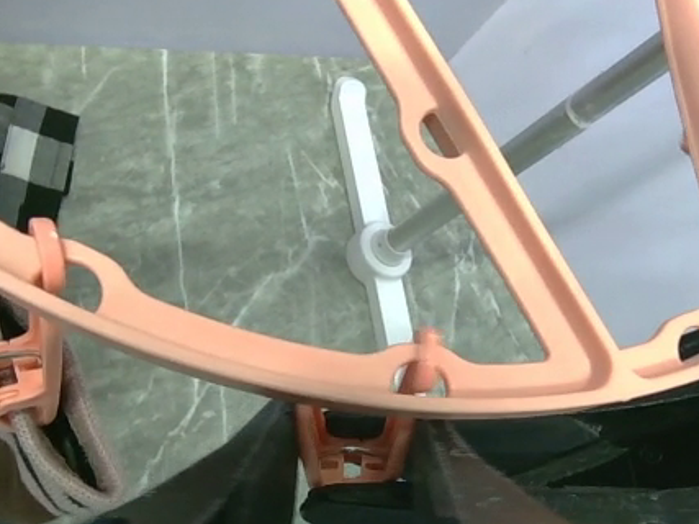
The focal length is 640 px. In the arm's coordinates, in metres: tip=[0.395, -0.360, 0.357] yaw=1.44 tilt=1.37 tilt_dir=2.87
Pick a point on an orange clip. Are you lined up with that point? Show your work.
Orange clip: at (326, 454)
Where the gripper would land if lowered vertically: (358, 412)
Error right in the picture ~ -0.006 m
Error up in the picture ~ -0.010 m
Picture right, in the arm's axes = (cos(yaw), sin(yaw)) = (cos(1.44), sin(1.44)) = (0.130, 0.991)
Picture up, in the arm's axes = (-sin(yaw), cos(yaw)) = (-0.991, 0.130)
Move = error right * picture right + error up * picture up = -0.006 * (0.130, 0.991) + (-0.010) * (-0.991, 0.130) = (0.009, -0.007) m
New position = tip + move = (0.395, -0.360) + (0.009, -0.007) = (0.404, -0.367) m
Length of the move = sqrt(0.009**2 + (-0.007)**2) = 0.011 m
Lined up (within 0.02 m)? 0.011 < 0.02, so yes
